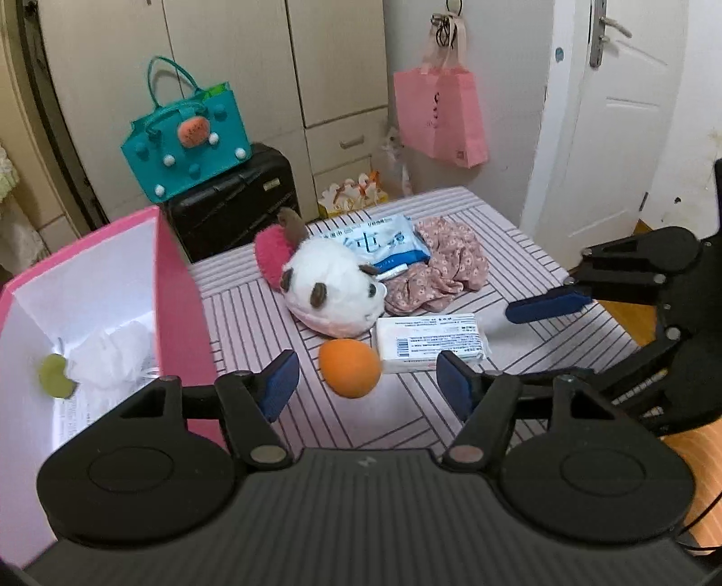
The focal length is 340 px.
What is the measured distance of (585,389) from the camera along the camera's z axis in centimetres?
8.3

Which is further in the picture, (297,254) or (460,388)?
(297,254)

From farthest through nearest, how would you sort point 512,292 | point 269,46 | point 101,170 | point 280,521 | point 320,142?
point 320,142
point 269,46
point 101,170
point 512,292
point 280,521

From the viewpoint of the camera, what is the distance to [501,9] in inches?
21.80

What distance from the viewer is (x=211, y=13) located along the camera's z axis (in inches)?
24.74

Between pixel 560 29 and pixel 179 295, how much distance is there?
0.825 m

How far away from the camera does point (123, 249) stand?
0.247 metres

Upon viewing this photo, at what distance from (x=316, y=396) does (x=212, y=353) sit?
10.4 centimetres

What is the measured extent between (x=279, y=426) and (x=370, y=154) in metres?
1.191

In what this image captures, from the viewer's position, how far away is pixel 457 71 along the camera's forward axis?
737 millimetres

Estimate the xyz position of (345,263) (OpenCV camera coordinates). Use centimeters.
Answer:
(-1.3, -1.1, 24.2)

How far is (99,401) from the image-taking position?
19.7 centimetres

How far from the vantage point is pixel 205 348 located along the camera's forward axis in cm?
25.3

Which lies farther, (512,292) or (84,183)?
(84,183)

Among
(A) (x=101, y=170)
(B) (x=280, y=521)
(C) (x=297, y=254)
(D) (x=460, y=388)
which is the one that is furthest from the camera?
(A) (x=101, y=170)

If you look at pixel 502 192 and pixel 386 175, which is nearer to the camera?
pixel 502 192

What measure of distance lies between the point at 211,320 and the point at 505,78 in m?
0.807

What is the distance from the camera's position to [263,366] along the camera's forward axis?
0.261 m

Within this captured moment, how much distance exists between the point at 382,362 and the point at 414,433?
5.8 cm

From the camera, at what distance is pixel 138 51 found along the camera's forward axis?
0.580 m

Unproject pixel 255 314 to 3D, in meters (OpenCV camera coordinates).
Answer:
(-0.101, 0.033, 0.301)

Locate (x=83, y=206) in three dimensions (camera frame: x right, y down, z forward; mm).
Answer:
(-661, -169, 571)

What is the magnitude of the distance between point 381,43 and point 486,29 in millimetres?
460
